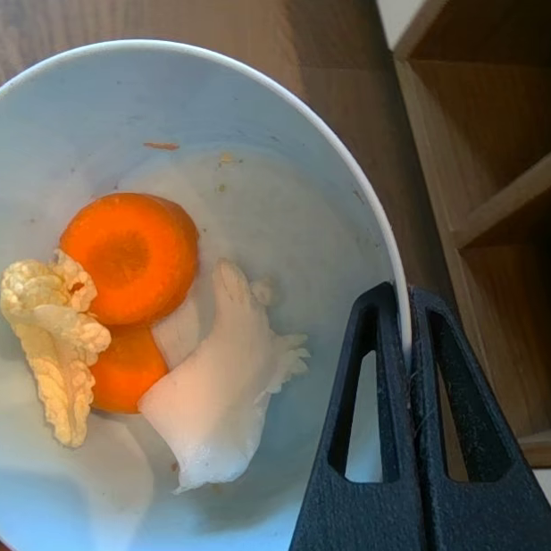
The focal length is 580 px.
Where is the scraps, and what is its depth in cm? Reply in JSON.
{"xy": [137, 329], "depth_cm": 16.5}
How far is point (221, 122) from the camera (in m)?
0.14
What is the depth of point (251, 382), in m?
0.16
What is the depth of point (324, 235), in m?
0.15
